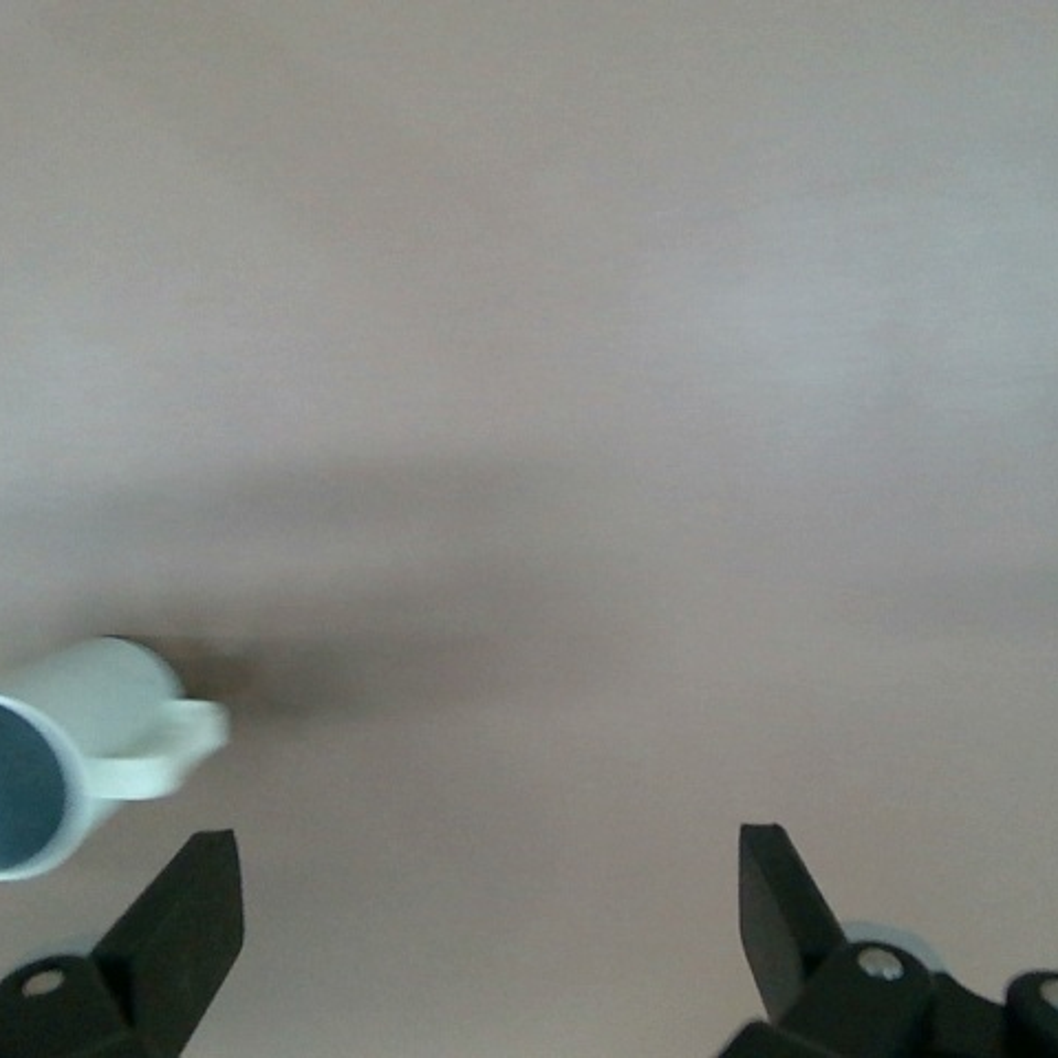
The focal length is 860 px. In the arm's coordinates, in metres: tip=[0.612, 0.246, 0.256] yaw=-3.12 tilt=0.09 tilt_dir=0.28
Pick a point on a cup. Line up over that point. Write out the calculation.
Cup: at (1, 776)
Where the gripper would land: (563, 583)
Error right in the image ~ -0.258 m
Error up in the image ~ -0.081 m
Image right, in the arm's axes = (cos(yaw), sin(yaw)) = (cos(-3.12), sin(-3.12)) = (-1.000, -0.022)
Image up, in the arm's axes = (-sin(yaw), cos(yaw)) = (0.022, -1.000)
Move = error right * image right + error up * image up = -0.258 * (-1.000, -0.022) + (-0.081) * (0.022, -1.000) = (0.256, 0.087) m
Target = tip + move = (0.612, 0.246) + (0.256, 0.087) = (0.868, 0.333) m
Distance to move = sqrt(0.256**2 + 0.087**2) = 0.270 m
Lined up before moving (within 0.02 m)? 0.270 >= 0.02, so no
